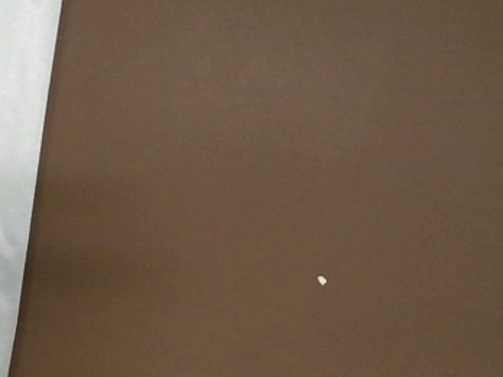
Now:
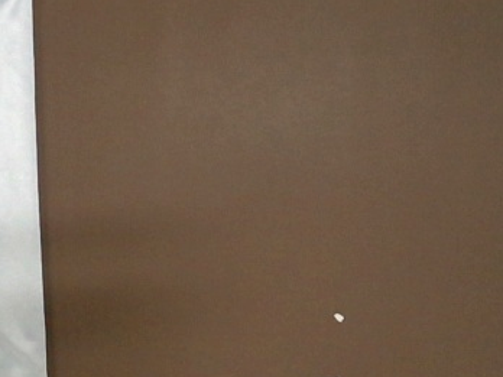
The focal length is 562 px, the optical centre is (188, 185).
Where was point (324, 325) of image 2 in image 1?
[306, 285]
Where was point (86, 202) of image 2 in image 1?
[94, 117]
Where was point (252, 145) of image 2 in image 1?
[273, 92]
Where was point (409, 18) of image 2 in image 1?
out of view
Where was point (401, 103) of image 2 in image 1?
[427, 81]
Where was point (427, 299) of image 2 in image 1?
[409, 279]
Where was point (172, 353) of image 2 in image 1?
[152, 284]
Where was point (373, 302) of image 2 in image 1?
[358, 272]
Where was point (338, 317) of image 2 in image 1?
[322, 279]
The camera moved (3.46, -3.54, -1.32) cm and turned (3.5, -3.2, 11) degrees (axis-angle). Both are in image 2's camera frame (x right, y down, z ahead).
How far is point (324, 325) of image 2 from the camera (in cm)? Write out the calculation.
In image 1: (306, 285)
Lens distortion: small
Corrected for the turn = (306, 285) rotated by (-3.5, 3.2, -11) degrees = (361, 294)
Parallax in x = 361 − 324 = 37 px
Pixels from centre = 361 − 188 = 173 px
Depth = (focal length × move right − pixels from centre × move ahead) ÷ parallax = (562 × 3.46 − 173 × (-1.32)) ÷ 37 = (1944.52 − (-228.36)) ÷ 37 = 2172.88 ÷ 37 = 58.7 cm
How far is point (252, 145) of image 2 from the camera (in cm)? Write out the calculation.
In image 1: (273, 92)
Lens distortion: small
Corrected for the turn = (273, 92) rotated by (-3.5, 3.2, -11) degrees = (288, 109)
Parallax in x = 288 − 252 = 36 px
Pixels from centre = 288 − 188 = 100 px
Depth = (focal length × move right − pixels from centre × move ahead) ÷ parallax = (562 × 3.46 − 100 × (-1.32)) ÷ 36 = (1944.52 − (-132)) ÷ 36 = 2076.52 ÷ 36 = 57.7 cm
